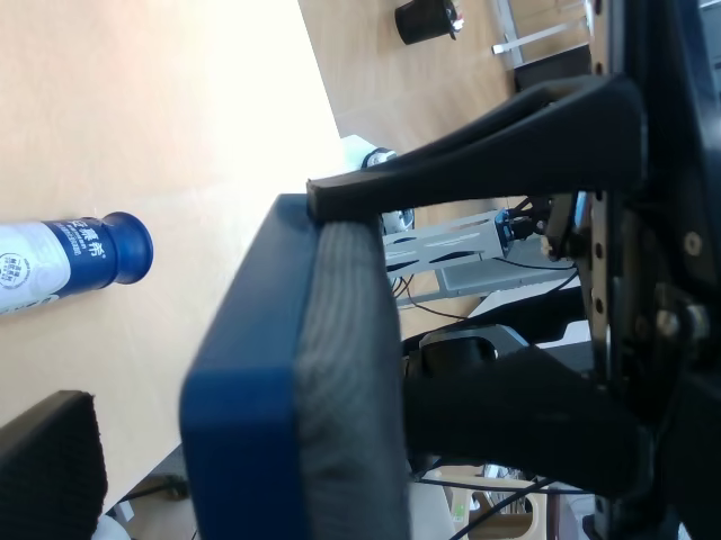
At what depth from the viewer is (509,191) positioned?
146mm

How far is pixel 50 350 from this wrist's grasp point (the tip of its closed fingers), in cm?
36.6

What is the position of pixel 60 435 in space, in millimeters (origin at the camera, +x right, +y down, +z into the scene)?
(-46, 25, 105)

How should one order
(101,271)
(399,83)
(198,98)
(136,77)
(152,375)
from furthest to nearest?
(399,83) → (198,98) → (136,77) → (152,375) → (101,271)

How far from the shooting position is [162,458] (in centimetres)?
49.6

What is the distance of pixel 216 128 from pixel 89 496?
1.797ft

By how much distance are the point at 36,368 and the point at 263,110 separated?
37.9 centimetres

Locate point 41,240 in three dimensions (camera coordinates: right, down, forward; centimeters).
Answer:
(-17.9, -1.7, 38.4)

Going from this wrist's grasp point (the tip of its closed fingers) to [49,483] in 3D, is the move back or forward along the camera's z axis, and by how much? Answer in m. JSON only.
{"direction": "back", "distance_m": 0.018}

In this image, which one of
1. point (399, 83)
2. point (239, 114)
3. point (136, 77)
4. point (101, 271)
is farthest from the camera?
point (399, 83)

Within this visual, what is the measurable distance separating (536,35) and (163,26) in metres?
4.62

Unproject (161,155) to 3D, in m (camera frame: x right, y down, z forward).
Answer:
(-0.162, -0.093, 0.554)

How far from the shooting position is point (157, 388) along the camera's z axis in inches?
19.76

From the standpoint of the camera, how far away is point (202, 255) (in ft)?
1.89

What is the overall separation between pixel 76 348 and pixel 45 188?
105 mm

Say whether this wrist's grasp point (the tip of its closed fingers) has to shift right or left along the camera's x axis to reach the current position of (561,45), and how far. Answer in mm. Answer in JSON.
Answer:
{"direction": "right", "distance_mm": 1384}

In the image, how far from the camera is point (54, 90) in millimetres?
469

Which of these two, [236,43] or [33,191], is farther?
[236,43]

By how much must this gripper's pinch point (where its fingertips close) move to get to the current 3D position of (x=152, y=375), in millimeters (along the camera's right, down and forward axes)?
(-157, 48, 381)

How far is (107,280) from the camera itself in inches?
17.06

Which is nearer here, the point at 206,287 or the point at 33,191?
the point at 33,191

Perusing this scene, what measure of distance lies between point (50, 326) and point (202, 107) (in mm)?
263

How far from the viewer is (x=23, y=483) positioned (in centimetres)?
9.5

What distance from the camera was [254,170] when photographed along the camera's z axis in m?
0.67

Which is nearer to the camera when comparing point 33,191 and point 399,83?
point 33,191

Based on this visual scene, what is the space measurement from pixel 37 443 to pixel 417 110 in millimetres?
3394

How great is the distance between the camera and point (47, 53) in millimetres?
469
